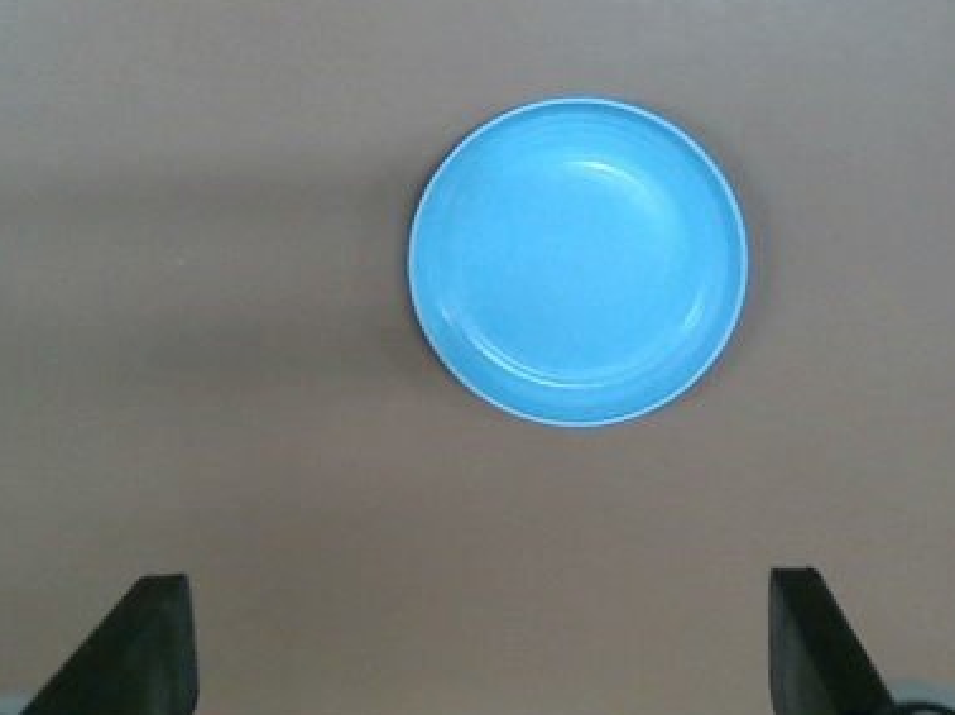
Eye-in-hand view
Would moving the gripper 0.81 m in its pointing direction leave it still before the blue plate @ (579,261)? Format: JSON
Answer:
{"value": false}
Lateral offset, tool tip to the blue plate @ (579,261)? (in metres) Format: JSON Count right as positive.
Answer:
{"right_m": 0.033}
